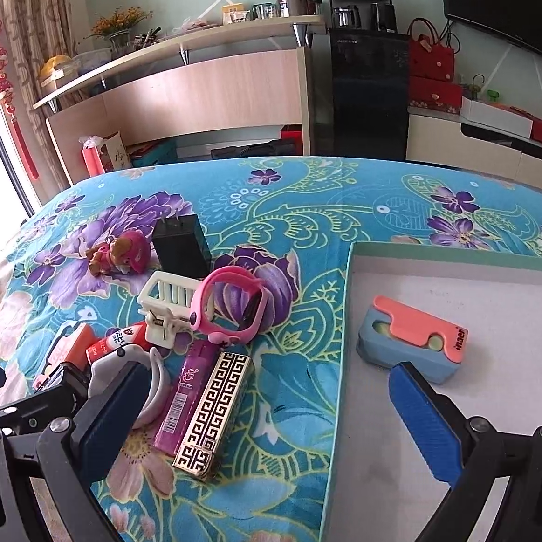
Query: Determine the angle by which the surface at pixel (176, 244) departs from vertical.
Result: 2°
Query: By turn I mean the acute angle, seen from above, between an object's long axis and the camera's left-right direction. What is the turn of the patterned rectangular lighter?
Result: 74°
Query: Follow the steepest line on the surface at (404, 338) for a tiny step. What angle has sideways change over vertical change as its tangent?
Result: 82°
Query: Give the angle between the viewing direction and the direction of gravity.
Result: 46°
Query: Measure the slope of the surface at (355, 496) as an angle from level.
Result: 0°
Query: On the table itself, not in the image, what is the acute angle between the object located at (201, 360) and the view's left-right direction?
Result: 75°
